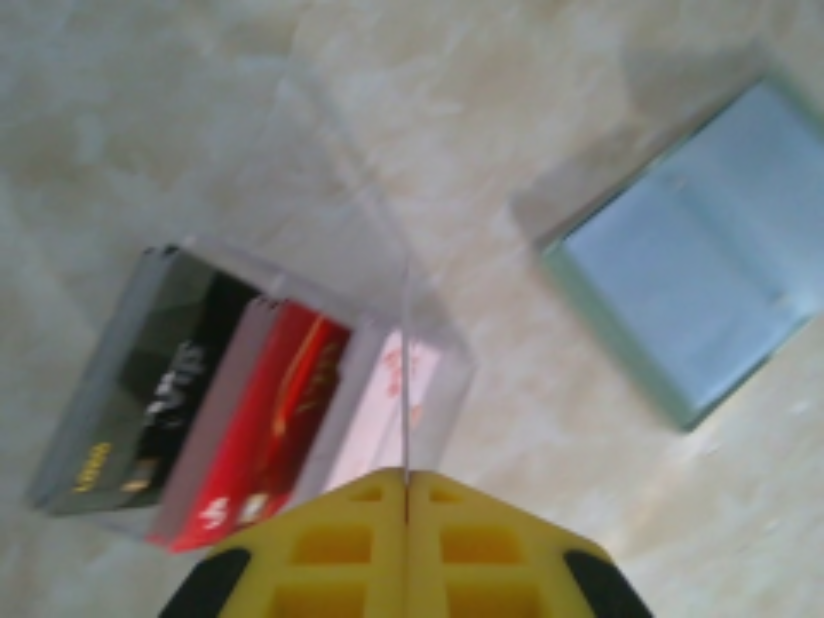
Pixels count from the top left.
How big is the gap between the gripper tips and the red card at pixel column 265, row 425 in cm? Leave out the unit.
9.5
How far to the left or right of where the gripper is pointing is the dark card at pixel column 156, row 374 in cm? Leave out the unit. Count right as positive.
-8.2
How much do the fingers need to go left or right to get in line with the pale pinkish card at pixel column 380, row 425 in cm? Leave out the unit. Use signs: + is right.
-1.0
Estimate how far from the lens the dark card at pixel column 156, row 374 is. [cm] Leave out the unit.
16.5
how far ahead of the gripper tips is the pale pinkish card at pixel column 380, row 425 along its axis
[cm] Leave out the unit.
8.6
